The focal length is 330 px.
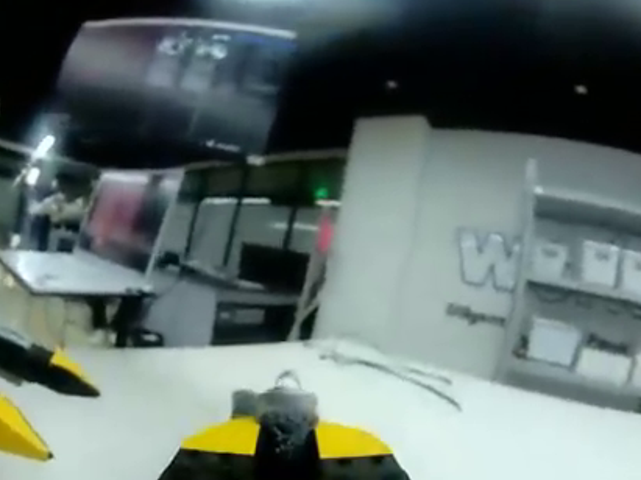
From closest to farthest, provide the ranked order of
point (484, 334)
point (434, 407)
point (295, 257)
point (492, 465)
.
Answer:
point (492, 465) → point (434, 407) → point (484, 334) → point (295, 257)

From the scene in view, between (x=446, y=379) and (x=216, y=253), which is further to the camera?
(x=216, y=253)

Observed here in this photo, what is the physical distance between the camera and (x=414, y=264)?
9.278 feet

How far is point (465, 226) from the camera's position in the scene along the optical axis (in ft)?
8.729

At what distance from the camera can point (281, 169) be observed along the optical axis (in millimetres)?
4335

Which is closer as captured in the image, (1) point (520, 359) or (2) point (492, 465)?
(2) point (492, 465)

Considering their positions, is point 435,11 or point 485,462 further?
point 435,11

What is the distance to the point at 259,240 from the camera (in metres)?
4.296

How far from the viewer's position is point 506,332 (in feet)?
7.542

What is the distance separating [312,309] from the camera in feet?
9.635

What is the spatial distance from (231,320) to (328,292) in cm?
95.3

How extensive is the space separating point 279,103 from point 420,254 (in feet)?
7.809

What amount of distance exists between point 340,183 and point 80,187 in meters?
3.521

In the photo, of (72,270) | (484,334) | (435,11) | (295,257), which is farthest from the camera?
(295,257)

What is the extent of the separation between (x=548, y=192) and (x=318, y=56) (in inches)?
81.82

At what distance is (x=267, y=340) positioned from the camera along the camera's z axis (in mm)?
2668

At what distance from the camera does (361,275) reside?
282.7cm

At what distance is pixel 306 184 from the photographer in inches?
161.49

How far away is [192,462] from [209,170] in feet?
17.748

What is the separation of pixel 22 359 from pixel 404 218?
2.767m

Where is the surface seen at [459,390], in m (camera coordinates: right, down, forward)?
(0.398, 0.402, 0.795)

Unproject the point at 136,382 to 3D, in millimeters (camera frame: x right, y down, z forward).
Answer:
(-284, 222, 425)

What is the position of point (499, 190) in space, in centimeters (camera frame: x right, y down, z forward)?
(156.2, -44.7, 255.9)
